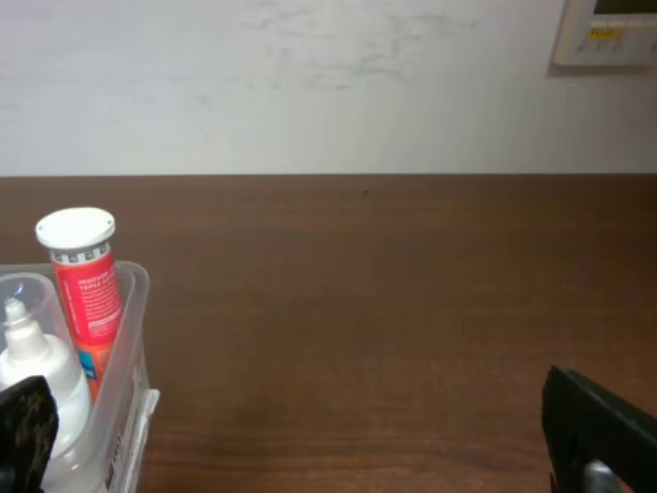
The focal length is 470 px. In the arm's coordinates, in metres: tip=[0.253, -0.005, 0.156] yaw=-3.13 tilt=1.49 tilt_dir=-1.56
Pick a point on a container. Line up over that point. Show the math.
Container: pixel (95, 469)
Going straight down, the gripper lands: below the image
Gap right in the image: about -0.069 m
Gap up in the image: about 0.043 m
Image right, in the arm's axes = (cos(yaw), sin(yaw)) = (cos(-3.13), sin(-3.13)) = (-1.000, -0.012)
Image up, in the arm's axes = (-sin(yaw), cos(yaw)) = (0.012, -1.000)
Move = gap right * image right + gap up * image up = -0.069 * (-1.000, -0.012) + 0.043 * (0.012, -1.000) = (0.070, -0.042) m
Goal = tip + move = (0.253, -0.005) + (0.070, -0.042) = (0.323, -0.047) m
Length of the move = sqrt(0.070^2 + (-0.042)^2) = 0.082 m
Lined up before the move (within 0.02 m)? 0.082 >= 0.02, so no
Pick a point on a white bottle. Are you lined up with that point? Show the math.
White bottle: pixel (37, 354)
Going straight down, the gripper lands: below the image
Gap right in the image: about -0.089 m
Gap up in the image: about 0.062 m
Image right, in the arm's axes = (cos(yaw), sin(yaw)) = (cos(-3.13), sin(-3.13)) = (-1.000, -0.012)
Image up, in the arm's axes = (-sin(yaw), cos(yaw)) = (0.012, -1.000)
Move = gap right * image right + gap up * image up = -0.089 * (-1.000, -0.012) + 0.062 * (0.012, -1.000) = (0.090, -0.061) m
Goal = tip + move = (0.253, -0.005) + (0.090, -0.061) = (0.343, -0.066) m
Length of the move = sqrt(0.090^2 + (-0.061)^2) = 0.109 m
Lined up (within 0.02 m)? 0.109 >= 0.02, so no
